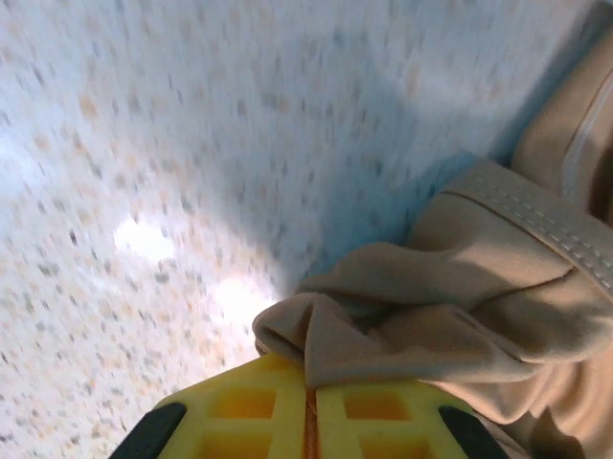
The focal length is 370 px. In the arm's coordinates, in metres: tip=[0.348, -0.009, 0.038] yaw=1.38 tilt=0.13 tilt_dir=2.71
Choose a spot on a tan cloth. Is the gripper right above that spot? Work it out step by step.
Tan cloth: pixel (490, 310)
Spot straight below the gripper: (309, 305)
Gap right in the image ≈ 0.044 m
Gap up in the image ≈ 0.013 m
Image right, in the arm's axes = (cos(yaw), sin(yaw)) = (cos(1.38), sin(1.38)) = (0.190, 0.982)
Image up, in the arm's axes = (-sin(yaw), cos(yaw)) = (-0.982, 0.190)
Move = gap right × image right + gap up × image up = 0.044 × (0.190, 0.982) + 0.013 × (-0.982, 0.190) = (-0.004, 0.046) m
Goal = tip + move = (0.348, -0.009) + (-0.004, 0.046) = (0.344, 0.037) m
Distance to move = √((-0.004)² + 0.046²) = 0.046 m
Lined up (within 0.02 m)? 0.046 ≥ 0.02, so no
